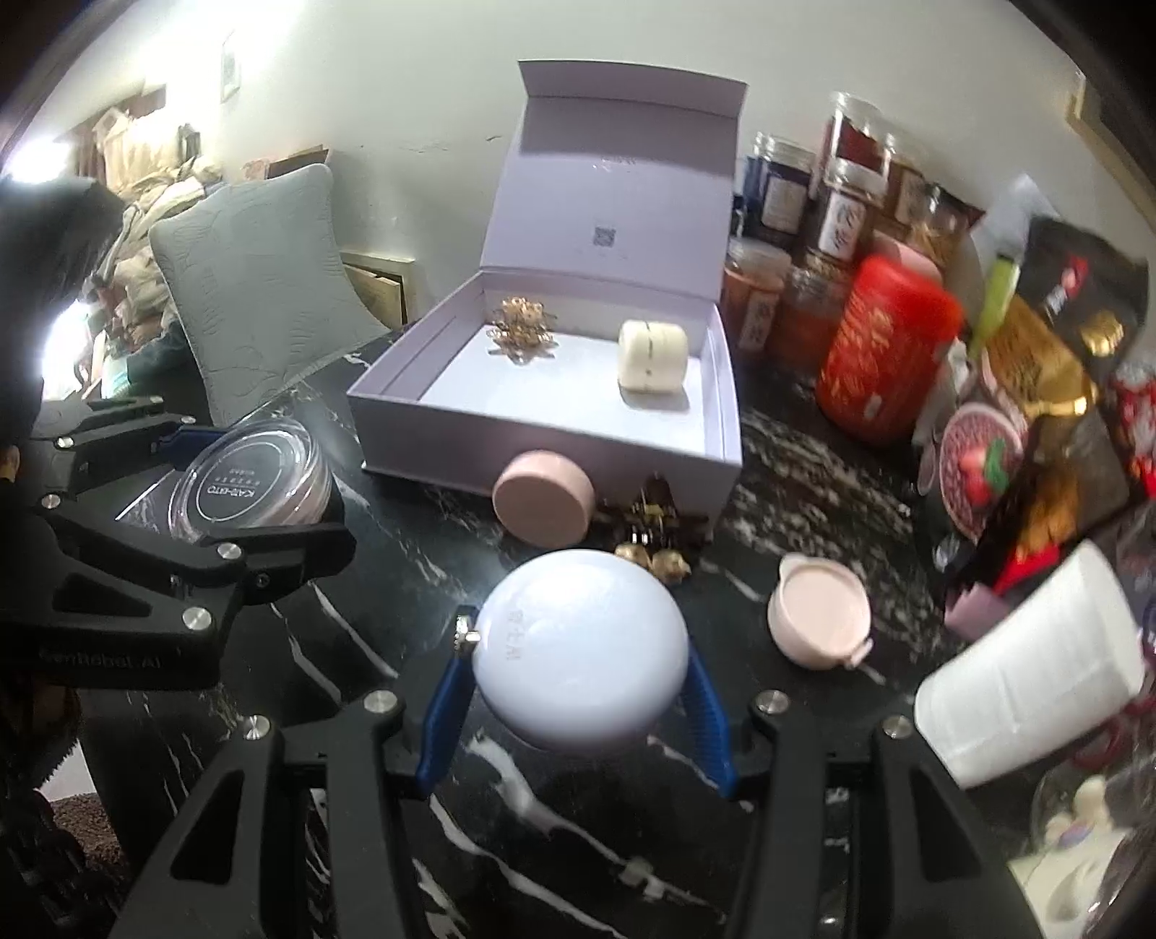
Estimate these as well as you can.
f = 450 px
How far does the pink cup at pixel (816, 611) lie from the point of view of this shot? Approximately 199 millimeters.
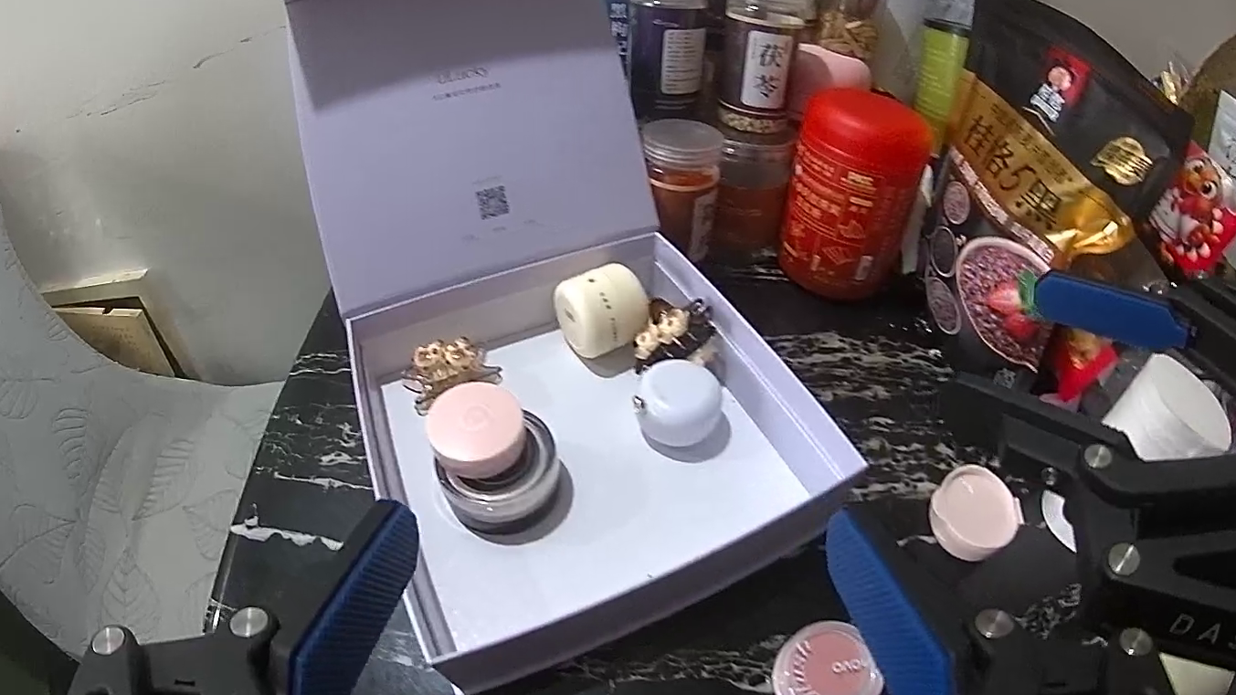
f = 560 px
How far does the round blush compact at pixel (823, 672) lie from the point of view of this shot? Approximately 224 millimeters.
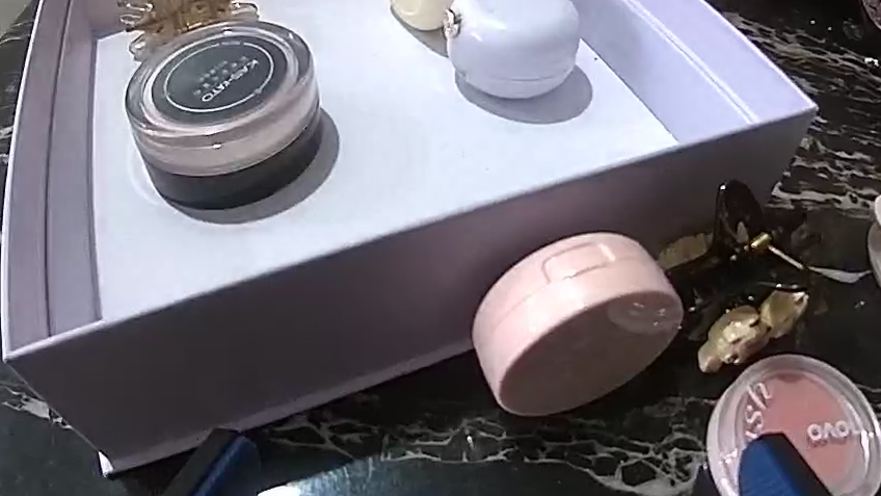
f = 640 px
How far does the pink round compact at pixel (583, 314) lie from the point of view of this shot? Approximately 133 millimeters.
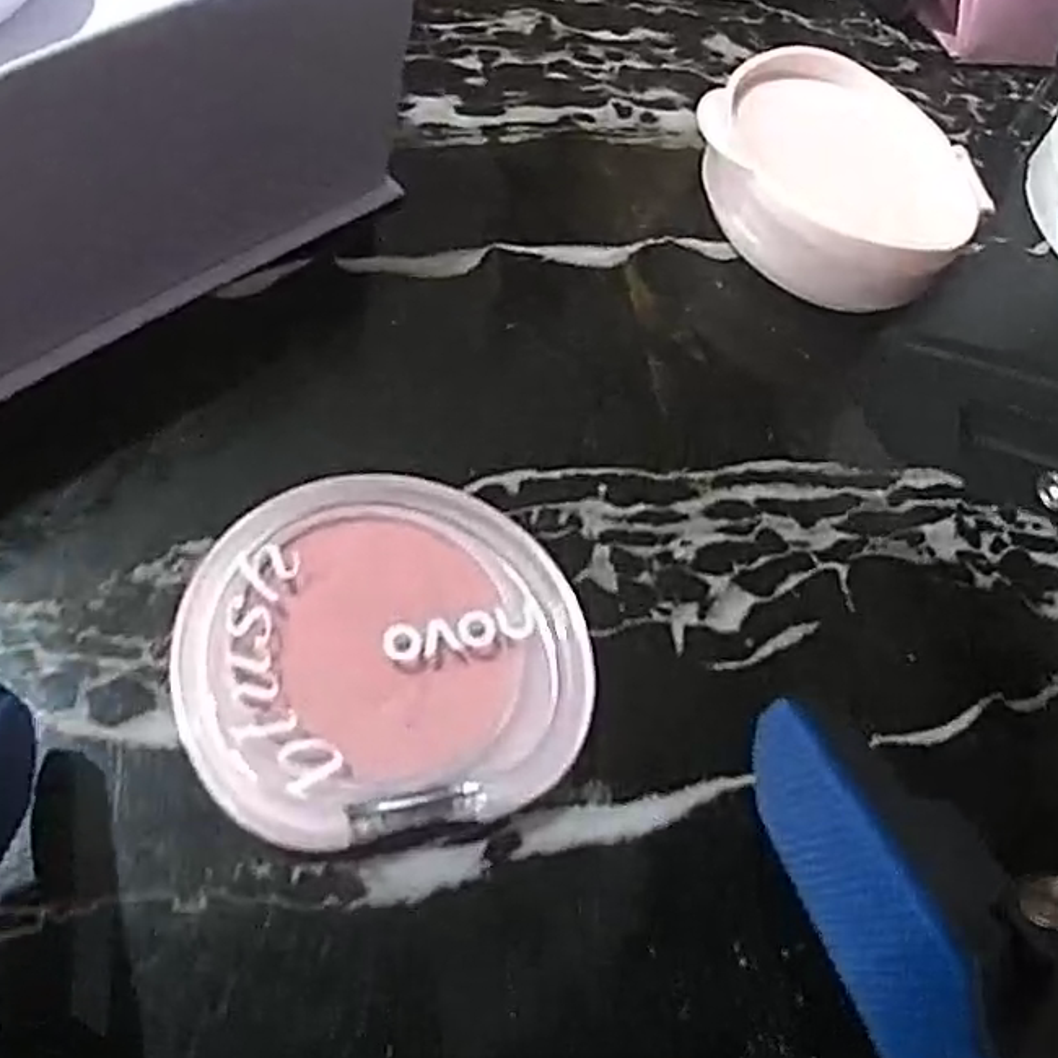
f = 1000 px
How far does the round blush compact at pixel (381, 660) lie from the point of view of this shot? Approximately 127 millimeters.
